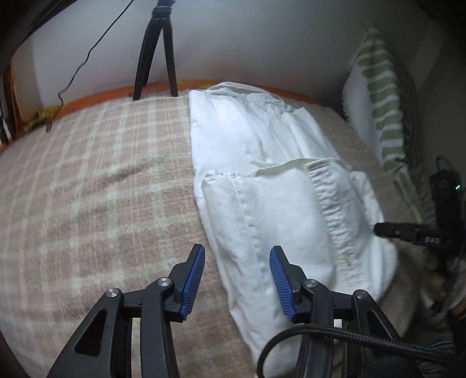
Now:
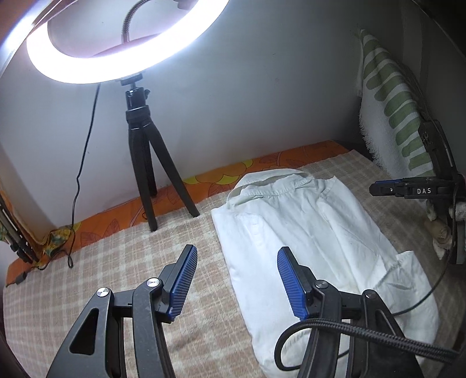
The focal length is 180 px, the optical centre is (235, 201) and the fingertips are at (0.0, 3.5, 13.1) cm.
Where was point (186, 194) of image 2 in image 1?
[174, 81]
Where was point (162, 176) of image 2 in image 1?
[156, 72]
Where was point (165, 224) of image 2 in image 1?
[147, 97]
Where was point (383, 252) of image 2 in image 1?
[337, 163]
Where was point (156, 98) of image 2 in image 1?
[180, 7]
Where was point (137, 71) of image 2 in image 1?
out of view
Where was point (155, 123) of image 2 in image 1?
[171, 21]
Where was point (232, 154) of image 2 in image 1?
[219, 71]
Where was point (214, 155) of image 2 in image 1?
[204, 67]
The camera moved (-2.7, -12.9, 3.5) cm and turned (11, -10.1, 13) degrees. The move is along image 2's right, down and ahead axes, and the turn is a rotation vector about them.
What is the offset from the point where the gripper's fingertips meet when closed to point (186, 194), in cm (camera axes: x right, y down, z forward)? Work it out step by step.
In image 1: (174, 81)
Lens distortion: too large to triangulate
Depth by eye ≈ 25.1 cm
Right of the camera = (x - centre x) · depth / focal length = (186 - 235) · 25.1 / 180 = -6.8 cm
Down from the camera = (y - centre y) · depth / focal length = (194 - 201) · 25.1 / 180 = -1.0 cm
From the fingertips = (right, down, depth) - fingertips = (-6.8, -1.0, 25.1) - (0.0, 3.5, 13.1) = (-6.8, -4.5, 12.0) cm
Would the fingertips close on that exact spot? no
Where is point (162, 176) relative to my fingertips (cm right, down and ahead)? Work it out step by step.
In image 1: (156, 72)
Lens distortion: too large to triangulate
Depth by eye ≈ 31.9 cm
Right of the camera ≈ -13.8 cm
Down from the camera ≈ -4.7 cm
From the fingertips = (right, down, depth) - fingertips = (-13.8, -4.7, 31.9) - (0.0, 3.5, 13.1) = (-13.8, -8.2, 18.8) cm
Would the fingertips close on that exact spot? no
